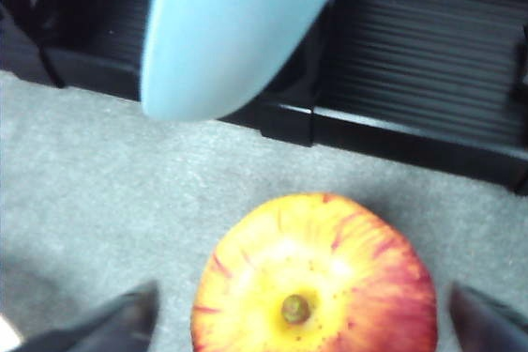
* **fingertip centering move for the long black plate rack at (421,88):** 5.1 cm right, then 5.4 cm up
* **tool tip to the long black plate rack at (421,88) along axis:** 7.9 cm
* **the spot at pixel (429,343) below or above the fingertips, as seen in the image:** below
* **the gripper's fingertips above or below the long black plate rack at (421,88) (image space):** below
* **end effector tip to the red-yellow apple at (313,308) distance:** 2.8 cm
